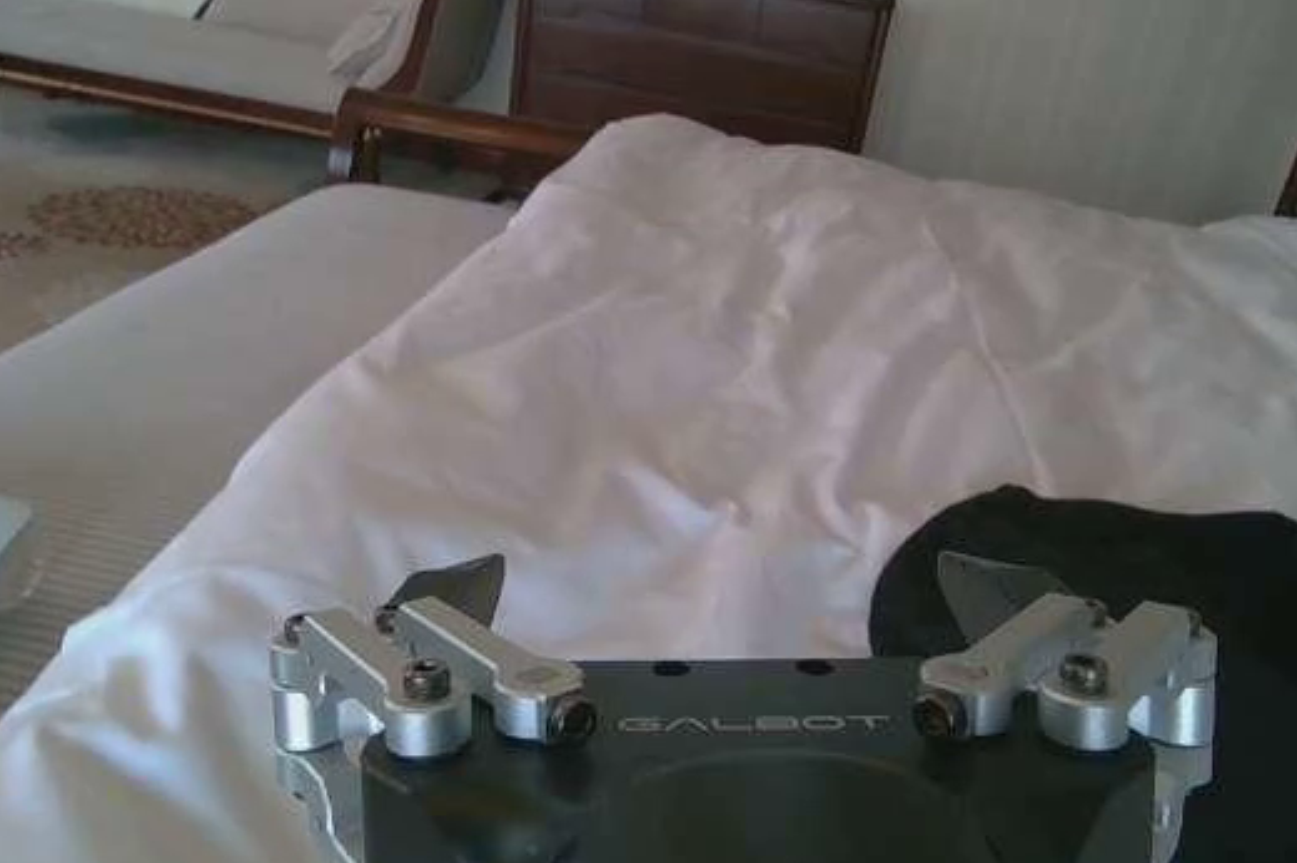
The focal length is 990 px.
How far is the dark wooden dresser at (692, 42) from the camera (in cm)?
305.8
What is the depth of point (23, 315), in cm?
203.3
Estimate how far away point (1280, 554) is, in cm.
56.8
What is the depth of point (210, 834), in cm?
31.6
